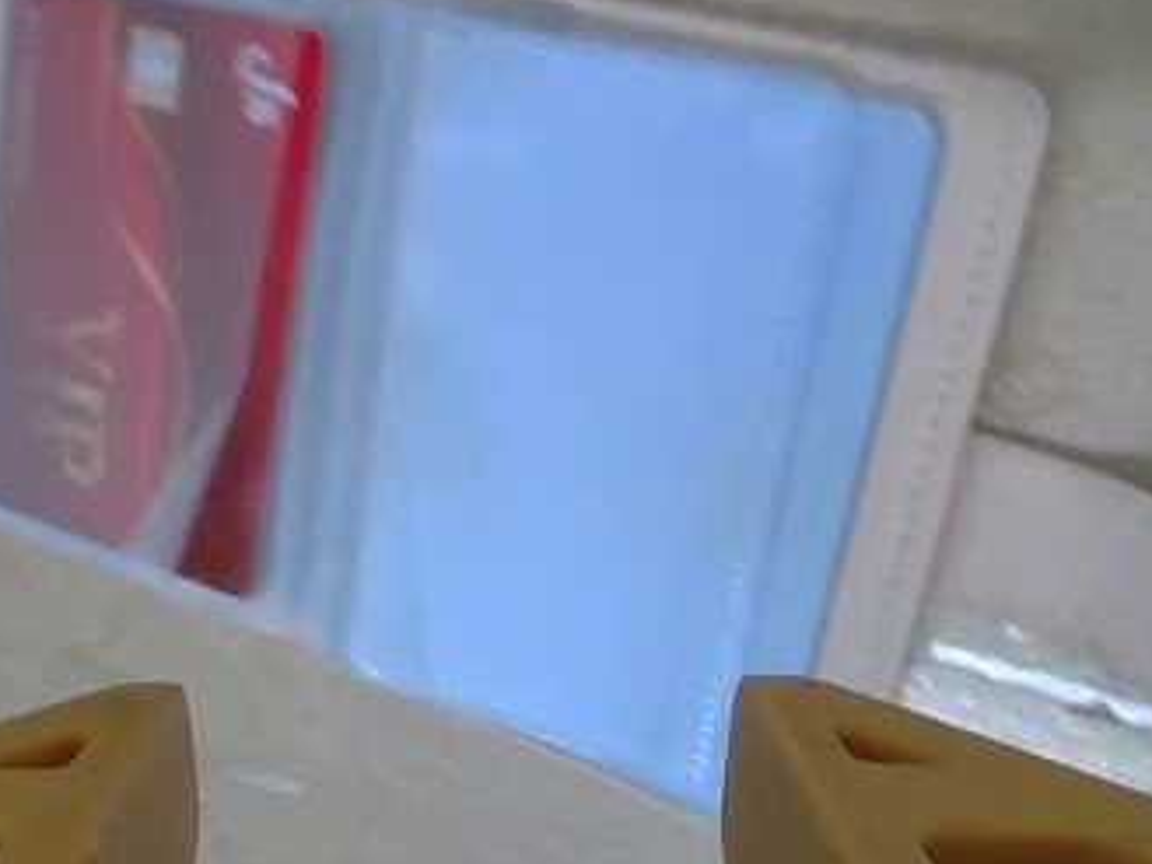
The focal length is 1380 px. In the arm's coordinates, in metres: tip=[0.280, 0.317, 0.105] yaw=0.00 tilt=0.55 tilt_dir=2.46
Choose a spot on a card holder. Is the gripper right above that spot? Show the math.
Card holder: pixel (642, 393)
Spot straight below the gripper: (768, 438)
Error right in the image ~ -0.016 m
Error up in the image ~ 0.004 m
Image right, in the arm's axes = (cos(yaw), sin(yaw)) = (cos(0.00), sin(0.00)) = (1.000, 0.000)
Image up, in the arm's axes = (-sin(yaw), cos(yaw)) = (0.000, 1.000)
Move = error right * image right + error up * image up = -0.016 * (1.000, 0.000) + 0.004 * (0.000, 1.000) = (-0.016, 0.004) m
New position = tip + move = (0.280, 0.317) + (-0.016, 0.004) = (0.264, 0.321) m
Length of the move = sqrt((-0.016)**2 + 0.004**2) = 0.016 m
Lined up (within 0.02 m)? 0.016 < 0.02, so yes
